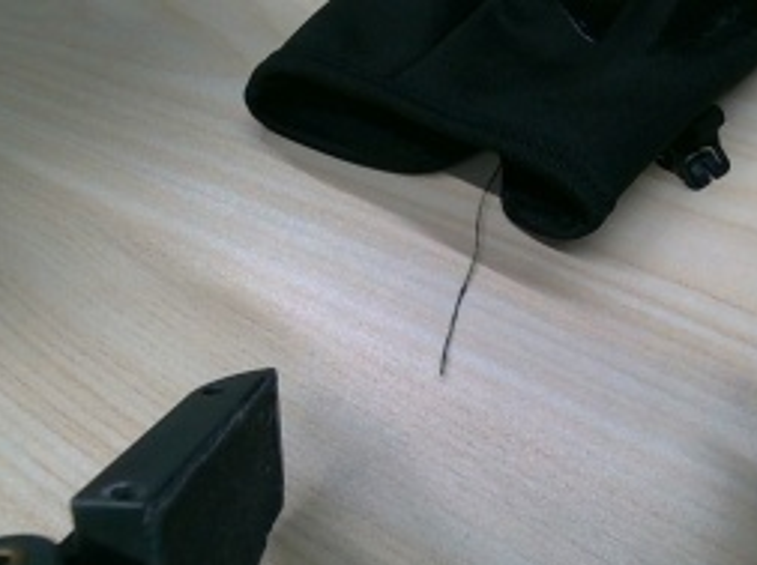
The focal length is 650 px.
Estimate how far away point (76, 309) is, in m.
0.129
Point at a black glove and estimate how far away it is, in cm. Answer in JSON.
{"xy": [572, 85], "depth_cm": 13.2}
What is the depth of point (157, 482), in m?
0.060
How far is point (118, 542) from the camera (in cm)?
5.8
